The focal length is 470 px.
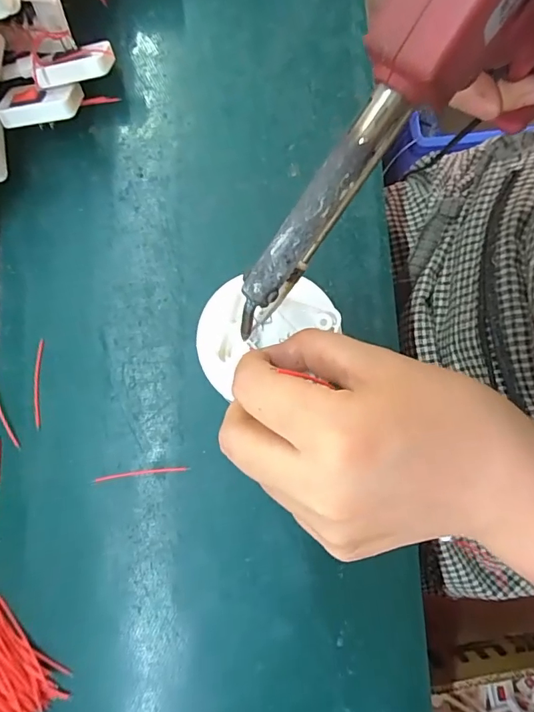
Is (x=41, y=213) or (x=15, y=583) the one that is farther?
(x=41, y=213)

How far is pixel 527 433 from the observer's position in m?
0.17

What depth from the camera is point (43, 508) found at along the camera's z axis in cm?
26.8

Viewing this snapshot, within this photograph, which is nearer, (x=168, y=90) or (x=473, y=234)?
(x=168, y=90)

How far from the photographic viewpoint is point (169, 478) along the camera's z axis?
0.27 m

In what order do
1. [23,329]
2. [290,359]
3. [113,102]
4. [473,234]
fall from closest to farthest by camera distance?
[290,359] < [23,329] < [113,102] < [473,234]

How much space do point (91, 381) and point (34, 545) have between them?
98 millimetres

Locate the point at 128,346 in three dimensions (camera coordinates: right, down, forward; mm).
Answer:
(-85, -6, 284)

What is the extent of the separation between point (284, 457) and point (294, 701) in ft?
0.58

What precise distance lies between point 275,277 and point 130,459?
6.26 inches

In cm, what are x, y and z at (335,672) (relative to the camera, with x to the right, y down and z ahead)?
(3.6, 16.8, 24.7)

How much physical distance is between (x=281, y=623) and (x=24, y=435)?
18.1cm

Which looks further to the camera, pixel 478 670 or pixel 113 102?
pixel 478 670

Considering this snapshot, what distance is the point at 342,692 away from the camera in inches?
9.70

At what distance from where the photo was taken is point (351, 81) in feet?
1.02

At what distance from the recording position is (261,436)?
0.16m

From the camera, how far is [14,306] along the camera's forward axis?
28.8 centimetres

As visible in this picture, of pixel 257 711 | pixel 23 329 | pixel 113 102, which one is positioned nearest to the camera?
pixel 257 711

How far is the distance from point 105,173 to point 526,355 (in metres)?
0.30

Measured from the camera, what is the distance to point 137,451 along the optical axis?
0.895ft

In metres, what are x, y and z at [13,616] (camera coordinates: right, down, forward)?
(-0.141, 0.145, 0.259)

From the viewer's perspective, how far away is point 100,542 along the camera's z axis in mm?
266

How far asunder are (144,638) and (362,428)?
0.653 ft
